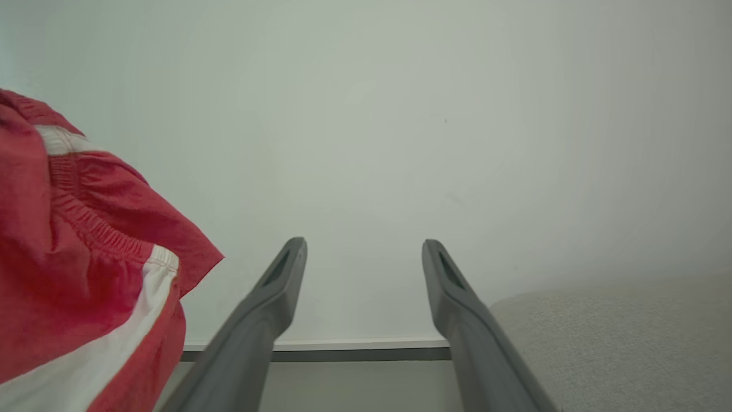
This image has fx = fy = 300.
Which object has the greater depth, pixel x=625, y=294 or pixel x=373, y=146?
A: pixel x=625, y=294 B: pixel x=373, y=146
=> B: pixel x=373, y=146
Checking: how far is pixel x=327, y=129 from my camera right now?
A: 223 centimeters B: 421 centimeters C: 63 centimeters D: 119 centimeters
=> C: 63 centimeters
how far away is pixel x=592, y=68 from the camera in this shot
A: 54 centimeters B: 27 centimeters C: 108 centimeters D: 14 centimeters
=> A: 54 centimeters
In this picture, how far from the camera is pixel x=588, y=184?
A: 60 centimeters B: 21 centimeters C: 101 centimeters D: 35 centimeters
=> A: 60 centimeters
